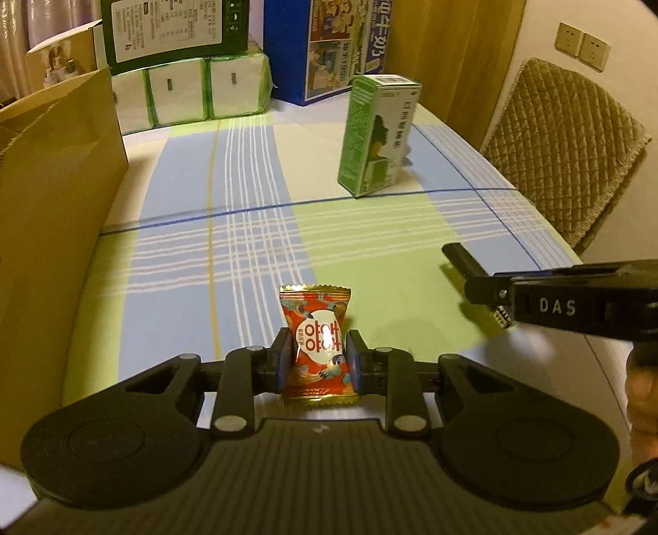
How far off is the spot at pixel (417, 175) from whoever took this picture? 0.339 meters
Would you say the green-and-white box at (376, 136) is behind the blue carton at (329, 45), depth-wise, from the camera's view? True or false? false
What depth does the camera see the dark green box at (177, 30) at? 0.283 meters
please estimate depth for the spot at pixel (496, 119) 0.791 meters
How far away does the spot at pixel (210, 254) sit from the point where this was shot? 0.234 meters
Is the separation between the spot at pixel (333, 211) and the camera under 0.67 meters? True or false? true
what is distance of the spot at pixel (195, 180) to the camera 0.297 meters
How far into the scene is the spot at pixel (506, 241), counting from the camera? 0.279 meters
